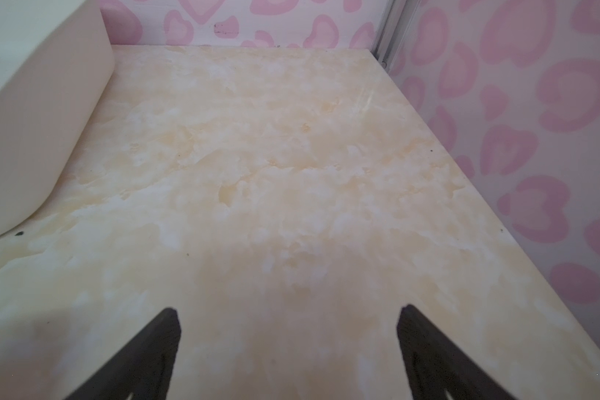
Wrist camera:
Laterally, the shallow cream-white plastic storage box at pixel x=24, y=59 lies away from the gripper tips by 0.164 meters to the left.
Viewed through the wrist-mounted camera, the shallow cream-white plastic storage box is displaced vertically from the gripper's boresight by 0.082 meters up.
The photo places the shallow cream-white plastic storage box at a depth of 0.154 meters.
